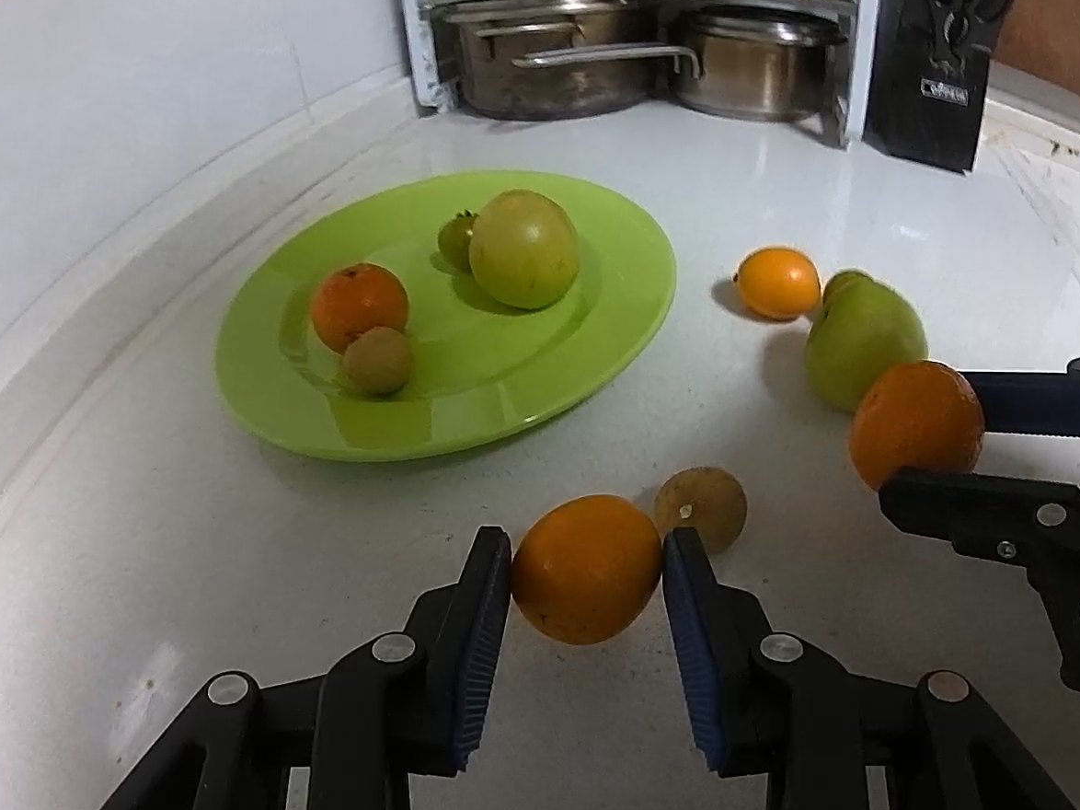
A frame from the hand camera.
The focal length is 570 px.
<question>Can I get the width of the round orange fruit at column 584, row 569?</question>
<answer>Probably around 3.0 centimeters.</answer>
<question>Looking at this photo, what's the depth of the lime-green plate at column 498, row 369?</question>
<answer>Estimated at 22.4 centimeters.</answer>
